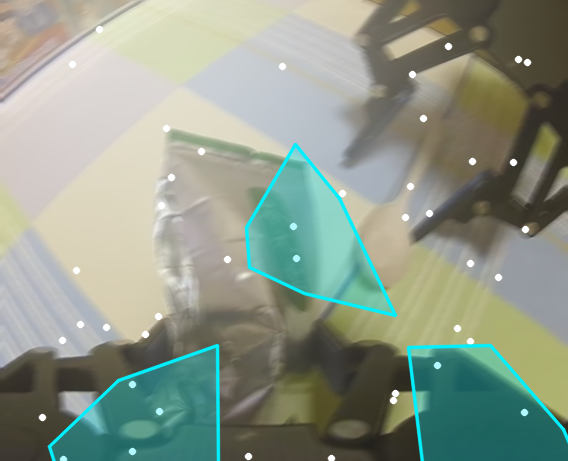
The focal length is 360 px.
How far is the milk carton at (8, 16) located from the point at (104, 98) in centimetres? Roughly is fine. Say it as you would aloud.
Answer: twelve centimetres
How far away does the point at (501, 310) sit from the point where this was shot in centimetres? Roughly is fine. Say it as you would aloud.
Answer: eighteen centimetres
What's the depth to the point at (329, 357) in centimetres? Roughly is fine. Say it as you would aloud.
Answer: twelve centimetres
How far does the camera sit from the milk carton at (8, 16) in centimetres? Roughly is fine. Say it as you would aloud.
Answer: nineteen centimetres
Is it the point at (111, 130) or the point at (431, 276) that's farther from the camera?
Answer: the point at (111, 130)
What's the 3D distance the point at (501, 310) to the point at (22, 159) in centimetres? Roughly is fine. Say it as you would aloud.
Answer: thirty-three centimetres
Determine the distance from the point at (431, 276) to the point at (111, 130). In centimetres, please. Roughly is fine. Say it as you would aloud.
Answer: twenty-two centimetres
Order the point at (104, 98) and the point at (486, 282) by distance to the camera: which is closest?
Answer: the point at (486, 282)
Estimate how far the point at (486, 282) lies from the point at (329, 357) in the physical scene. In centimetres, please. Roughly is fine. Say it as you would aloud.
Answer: thirteen centimetres
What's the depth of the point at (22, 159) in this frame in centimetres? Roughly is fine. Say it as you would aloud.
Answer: twenty centimetres
